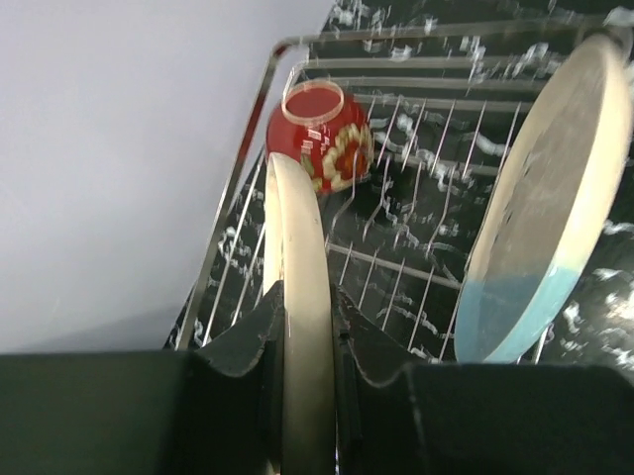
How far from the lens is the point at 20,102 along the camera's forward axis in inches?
12.83

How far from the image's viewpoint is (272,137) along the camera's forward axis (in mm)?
369

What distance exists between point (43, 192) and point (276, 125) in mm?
235

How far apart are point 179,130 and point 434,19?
1.037 ft

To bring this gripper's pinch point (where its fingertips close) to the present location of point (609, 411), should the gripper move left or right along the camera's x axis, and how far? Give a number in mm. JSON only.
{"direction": "right", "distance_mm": 26}

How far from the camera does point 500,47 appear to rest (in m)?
0.387

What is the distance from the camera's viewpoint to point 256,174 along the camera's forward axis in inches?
21.13

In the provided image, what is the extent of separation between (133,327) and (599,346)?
52.0 centimetres

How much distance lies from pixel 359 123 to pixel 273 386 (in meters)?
0.318

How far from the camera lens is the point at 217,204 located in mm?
533

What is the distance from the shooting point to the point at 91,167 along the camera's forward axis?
390mm

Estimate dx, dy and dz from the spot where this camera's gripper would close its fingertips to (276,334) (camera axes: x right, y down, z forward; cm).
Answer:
(-0.8, 0.3, -5.7)

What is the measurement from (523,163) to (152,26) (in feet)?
1.190

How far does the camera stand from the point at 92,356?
3.4 cm

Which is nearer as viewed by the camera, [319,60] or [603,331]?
[603,331]

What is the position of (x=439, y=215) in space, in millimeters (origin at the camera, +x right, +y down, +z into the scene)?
(123, -26, 392)

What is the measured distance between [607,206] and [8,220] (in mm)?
454

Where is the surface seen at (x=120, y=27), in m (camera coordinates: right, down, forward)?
(-0.184, -0.199, 0.355)

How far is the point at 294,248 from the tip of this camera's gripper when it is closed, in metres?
0.038

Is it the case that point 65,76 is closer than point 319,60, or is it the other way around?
point 65,76

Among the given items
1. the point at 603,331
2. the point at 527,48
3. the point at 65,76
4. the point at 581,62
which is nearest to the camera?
the point at 581,62

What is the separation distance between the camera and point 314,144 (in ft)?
1.148

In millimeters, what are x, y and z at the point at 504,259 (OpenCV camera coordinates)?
(131, 13, 271)

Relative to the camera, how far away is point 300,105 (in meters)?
0.356

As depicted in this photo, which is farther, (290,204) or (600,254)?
(600,254)

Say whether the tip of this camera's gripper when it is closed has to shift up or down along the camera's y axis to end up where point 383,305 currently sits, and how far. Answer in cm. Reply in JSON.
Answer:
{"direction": "down", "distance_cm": 4.8}

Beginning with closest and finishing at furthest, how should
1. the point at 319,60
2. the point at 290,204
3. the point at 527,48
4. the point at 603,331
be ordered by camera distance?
the point at 290,204, the point at 603,331, the point at 527,48, the point at 319,60
